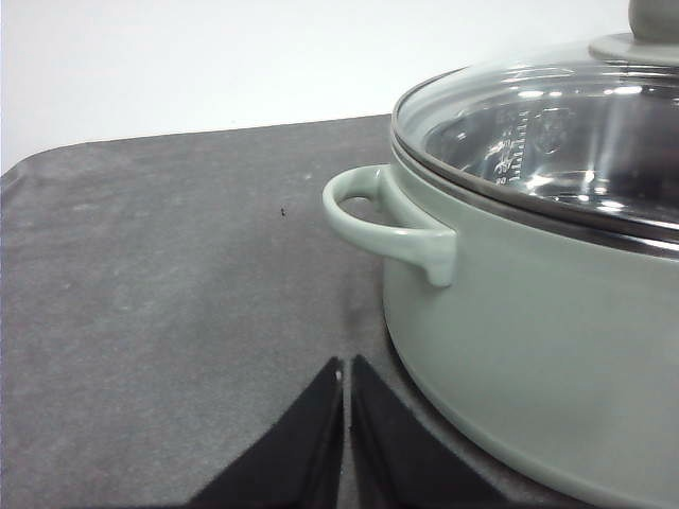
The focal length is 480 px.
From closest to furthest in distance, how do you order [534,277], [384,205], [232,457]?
[534,277]
[384,205]
[232,457]

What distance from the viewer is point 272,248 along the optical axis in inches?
16.53

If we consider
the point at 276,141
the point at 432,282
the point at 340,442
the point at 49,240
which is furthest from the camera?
the point at 276,141

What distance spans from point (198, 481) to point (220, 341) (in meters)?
0.100

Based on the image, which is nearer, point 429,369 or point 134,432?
point 429,369

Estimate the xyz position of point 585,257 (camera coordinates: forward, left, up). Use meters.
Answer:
(0.144, -0.069, -0.001)

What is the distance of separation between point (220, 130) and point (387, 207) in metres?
0.567

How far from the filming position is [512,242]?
0.159 metres

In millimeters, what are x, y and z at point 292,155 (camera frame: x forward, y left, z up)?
(615, 78, 126)

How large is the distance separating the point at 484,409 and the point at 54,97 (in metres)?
0.700

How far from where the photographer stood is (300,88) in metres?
0.696

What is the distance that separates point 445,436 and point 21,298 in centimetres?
33.6

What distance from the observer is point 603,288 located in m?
0.145

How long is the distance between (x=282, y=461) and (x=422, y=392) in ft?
0.613

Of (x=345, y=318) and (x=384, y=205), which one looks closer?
(x=384, y=205)

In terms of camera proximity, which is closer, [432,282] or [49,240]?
[432,282]

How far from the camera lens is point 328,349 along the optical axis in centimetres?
30.9

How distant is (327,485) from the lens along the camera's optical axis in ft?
0.294

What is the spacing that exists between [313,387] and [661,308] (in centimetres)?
10.2

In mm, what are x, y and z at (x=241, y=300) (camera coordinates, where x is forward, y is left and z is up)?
(358, 83, -35)

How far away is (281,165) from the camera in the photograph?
0.587 metres

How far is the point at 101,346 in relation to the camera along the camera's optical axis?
12.77 inches

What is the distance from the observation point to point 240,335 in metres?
0.325
